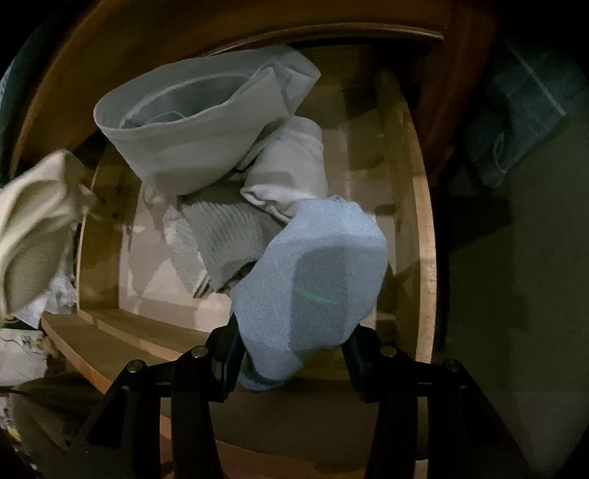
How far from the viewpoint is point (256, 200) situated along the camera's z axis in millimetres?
159

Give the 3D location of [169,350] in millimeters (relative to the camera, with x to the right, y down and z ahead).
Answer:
(-92, 73, 139)

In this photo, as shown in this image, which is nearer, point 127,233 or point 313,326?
point 313,326

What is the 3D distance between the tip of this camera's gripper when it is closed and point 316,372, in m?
0.043

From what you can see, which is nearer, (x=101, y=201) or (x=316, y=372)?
(x=316, y=372)

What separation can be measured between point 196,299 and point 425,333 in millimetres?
206

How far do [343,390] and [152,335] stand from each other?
16.3cm

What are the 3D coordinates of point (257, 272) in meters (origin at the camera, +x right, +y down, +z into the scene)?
(-0.016, 0.009, 0.097)

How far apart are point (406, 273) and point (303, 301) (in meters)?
0.088

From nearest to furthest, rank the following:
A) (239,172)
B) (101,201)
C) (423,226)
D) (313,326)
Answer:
(313,326), (423,226), (239,172), (101,201)

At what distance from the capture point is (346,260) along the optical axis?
91mm

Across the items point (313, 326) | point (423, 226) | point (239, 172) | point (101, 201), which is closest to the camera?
point (313, 326)

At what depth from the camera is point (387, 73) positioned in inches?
5.10

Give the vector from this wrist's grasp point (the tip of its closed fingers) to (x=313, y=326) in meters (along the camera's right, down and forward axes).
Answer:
(0.007, -0.006, -0.040)

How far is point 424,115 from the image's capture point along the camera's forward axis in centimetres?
11.8

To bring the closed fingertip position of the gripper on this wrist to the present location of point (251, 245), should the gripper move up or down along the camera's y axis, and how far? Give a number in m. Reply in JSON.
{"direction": "up", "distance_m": 0.040}

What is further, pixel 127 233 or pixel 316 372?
pixel 127 233

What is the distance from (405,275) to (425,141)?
0.105 m

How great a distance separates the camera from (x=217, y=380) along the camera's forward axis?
0.069 meters

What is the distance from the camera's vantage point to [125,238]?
0.258 meters

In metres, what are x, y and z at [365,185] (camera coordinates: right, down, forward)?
(0.064, -0.059, 0.190)

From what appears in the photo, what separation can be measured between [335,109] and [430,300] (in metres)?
0.209

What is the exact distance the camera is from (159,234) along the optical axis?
0.793 feet

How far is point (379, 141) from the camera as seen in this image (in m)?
0.191

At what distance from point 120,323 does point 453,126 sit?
339 mm

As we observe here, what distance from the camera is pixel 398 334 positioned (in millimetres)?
152

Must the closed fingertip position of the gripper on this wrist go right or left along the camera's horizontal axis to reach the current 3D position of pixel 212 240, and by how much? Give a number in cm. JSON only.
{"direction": "left", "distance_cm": 5.7}
